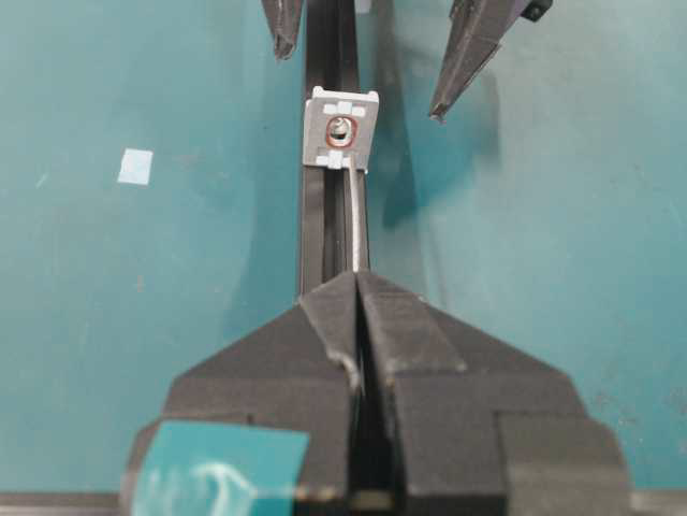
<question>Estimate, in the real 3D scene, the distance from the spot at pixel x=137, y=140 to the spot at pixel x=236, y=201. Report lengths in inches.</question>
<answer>1.9</answer>
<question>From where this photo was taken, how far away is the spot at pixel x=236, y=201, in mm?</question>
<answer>257</answer>
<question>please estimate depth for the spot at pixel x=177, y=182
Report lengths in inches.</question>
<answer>10.2</answer>
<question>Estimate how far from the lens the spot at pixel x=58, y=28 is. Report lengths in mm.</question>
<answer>307</answer>
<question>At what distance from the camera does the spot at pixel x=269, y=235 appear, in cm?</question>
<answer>24.9</answer>
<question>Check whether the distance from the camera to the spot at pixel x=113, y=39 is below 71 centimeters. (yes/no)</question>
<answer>Yes.</answer>
